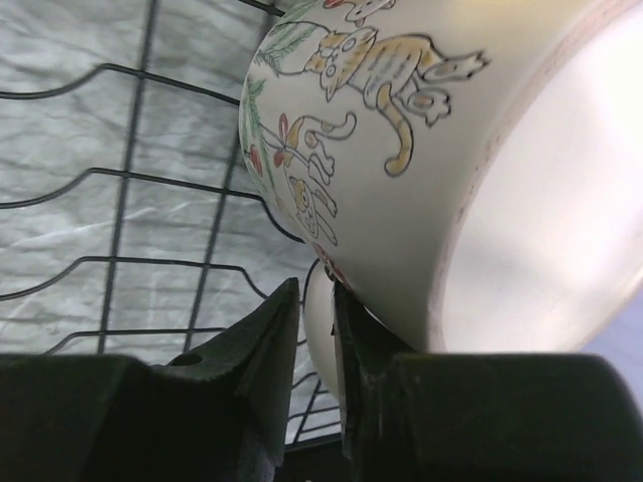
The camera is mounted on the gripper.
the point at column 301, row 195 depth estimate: 10.4 cm.
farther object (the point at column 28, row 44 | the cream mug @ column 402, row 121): The point at column 28, row 44.
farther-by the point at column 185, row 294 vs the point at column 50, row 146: 5.7 cm.
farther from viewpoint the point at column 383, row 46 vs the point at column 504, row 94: The point at column 383, row 46.
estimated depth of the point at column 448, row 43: 7.3 cm.
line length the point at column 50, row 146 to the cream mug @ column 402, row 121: 13.9 cm.
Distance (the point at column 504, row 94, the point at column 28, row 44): 15.2 cm.
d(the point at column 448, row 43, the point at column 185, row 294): 17.5 cm.
